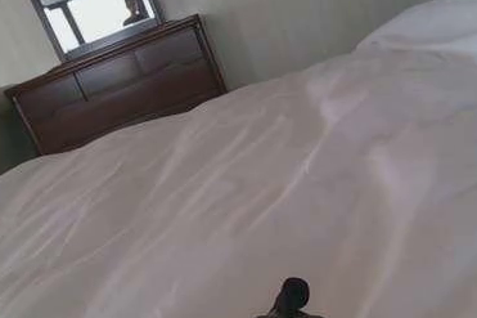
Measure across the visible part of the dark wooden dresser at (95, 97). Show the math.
True size ≈ 113.3 cm
Edges: (26, 125), (211, 53)
Size in pixels = √((211 - 26)² + (125 - 53)²) = 199 px
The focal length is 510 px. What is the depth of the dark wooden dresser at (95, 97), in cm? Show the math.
Distance from the camera = focal length · true size / size in pixels = 510 · 113.3 / 199 = 290.4 cm
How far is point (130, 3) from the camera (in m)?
3.09
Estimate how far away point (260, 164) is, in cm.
64.8
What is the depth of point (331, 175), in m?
0.53
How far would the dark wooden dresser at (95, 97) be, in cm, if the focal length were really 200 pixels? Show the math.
Distance from the camera = focal length · true size / size in pixels = 200 · 113.3 / 199 = 113.9 cm
